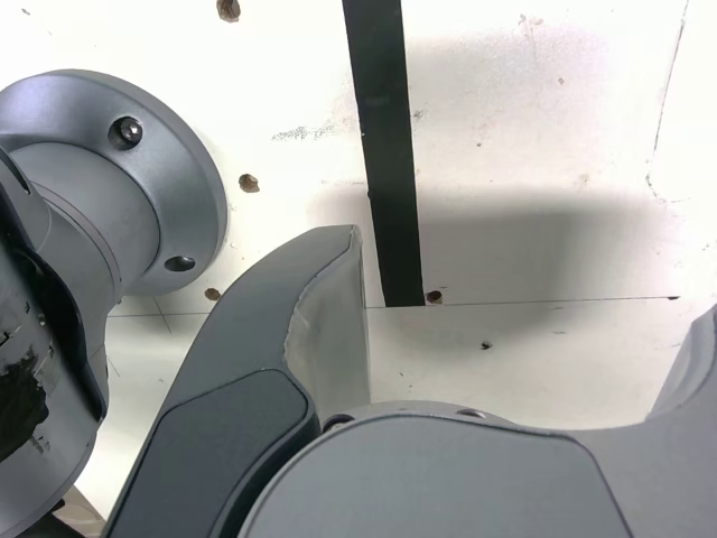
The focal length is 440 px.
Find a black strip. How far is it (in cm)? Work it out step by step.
Pixel: (382, 146)
Edge pixels: (364, 155), (412, 149)
Size in pixels = √((412 - 364)² + (155 - 149)²) = 48 px
True size ≈ 1.9 cm
Distance from the camera = focal length × true size / size in pixels = 440 × 1.9 / 48 = 17.4 cm
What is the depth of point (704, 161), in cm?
16.8
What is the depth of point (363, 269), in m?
0.212
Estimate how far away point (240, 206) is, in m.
0.198
